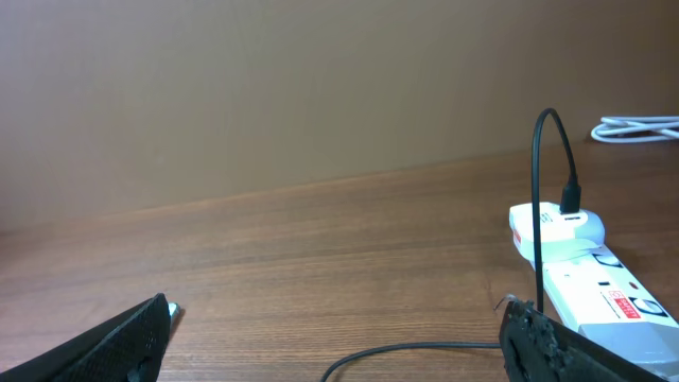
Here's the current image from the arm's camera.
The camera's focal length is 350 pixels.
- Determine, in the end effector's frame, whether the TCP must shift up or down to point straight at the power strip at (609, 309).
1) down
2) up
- 1)
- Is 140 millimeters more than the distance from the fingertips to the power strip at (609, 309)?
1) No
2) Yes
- 1)
